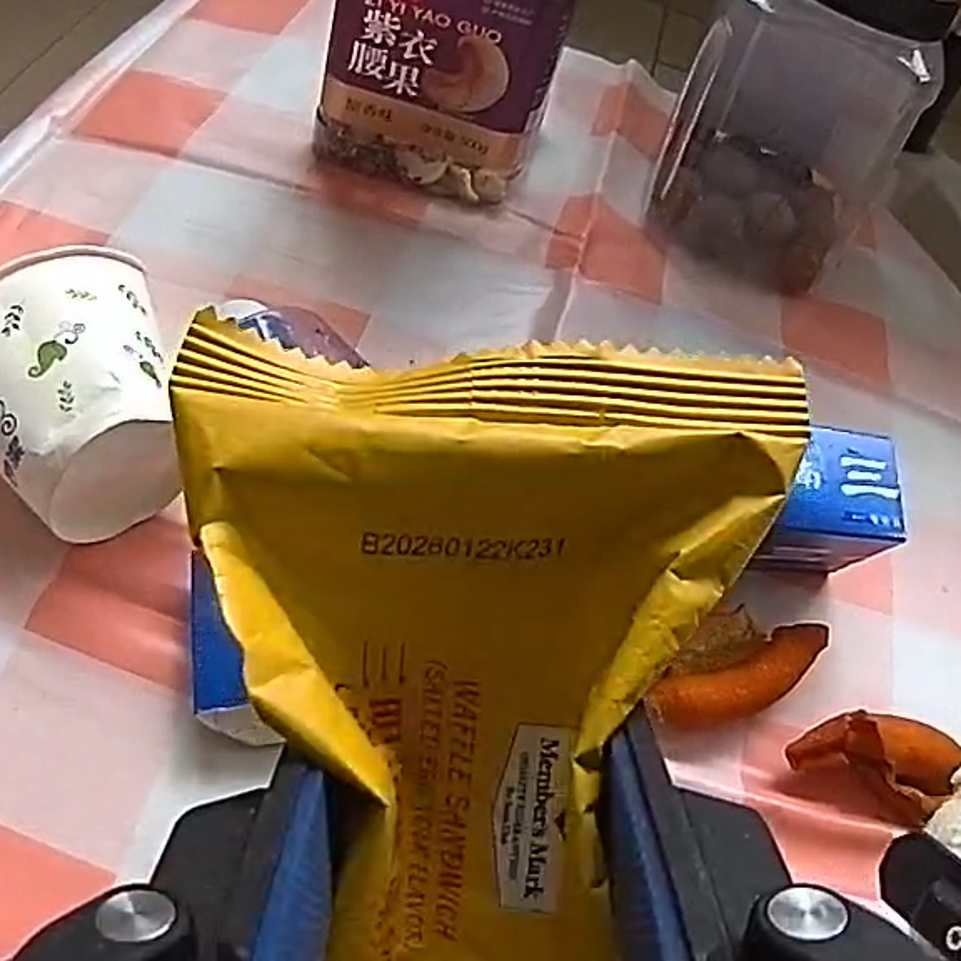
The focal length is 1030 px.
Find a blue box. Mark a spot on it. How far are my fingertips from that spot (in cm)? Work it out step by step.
Where the fingertips would meet: pixel (469, 739), depth: about 13.1 cm
Blue box: pixel (840, 514), depth: about 31.4 cm
Ahead = object depth - fingertip depth = 31.4 - 13.1 = 18.3 cm
Right of the fingertips: about 11.8 cm
Down from the fingertips: about -2.1 cm
Straight-line distance = sqrt(ahead^2 + right^2 + down^2) = sqrt(18.3^2 + 11.8^2 + (-2.1)^2) = 21.9 cm
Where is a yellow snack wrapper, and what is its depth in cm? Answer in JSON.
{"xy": [459, 559], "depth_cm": 11.3}
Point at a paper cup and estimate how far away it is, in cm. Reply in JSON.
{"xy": [42, 364], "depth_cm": 28.8}
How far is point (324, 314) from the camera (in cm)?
38.9
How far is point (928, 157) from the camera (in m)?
0.803
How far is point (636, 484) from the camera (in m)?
0.113
